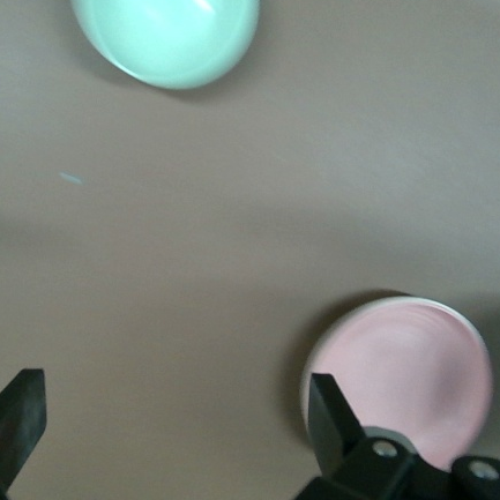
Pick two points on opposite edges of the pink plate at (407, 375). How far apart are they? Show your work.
True size ≈ 14.4 cm
Edge pixels: (383, 427), (427, 299)
Apparent size = √((427 − 383)² + (427 − 299)²) = 135 px
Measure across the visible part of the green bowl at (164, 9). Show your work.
True size ≈ 14.8 cm
Edge pixels: (76, 17), (258, 17)
Apparent size = 258 − 76 = 182 px
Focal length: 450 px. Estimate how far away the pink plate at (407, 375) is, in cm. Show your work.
Distance from the camera = focal length × true size / apparent size = 450 × 14.4 / 135 = 48.0 cm
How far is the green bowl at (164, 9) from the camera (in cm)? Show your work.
Distance from the camera = focal length × true size / apparent size = 450 × 14.8 / 182 = 36.6 cm
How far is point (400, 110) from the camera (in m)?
0.433
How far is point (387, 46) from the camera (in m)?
0.421
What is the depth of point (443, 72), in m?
0.430
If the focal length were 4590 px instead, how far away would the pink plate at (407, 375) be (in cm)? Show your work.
Distance from the camera = focal length × true size / apparent size = 4590 × 14.4 / 135 = 489.6 cm
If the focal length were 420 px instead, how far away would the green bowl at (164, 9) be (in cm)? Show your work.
Distance from the camera = focal length × true size / apparent size = 420 × 14.8 / 182 = 34.2 cm
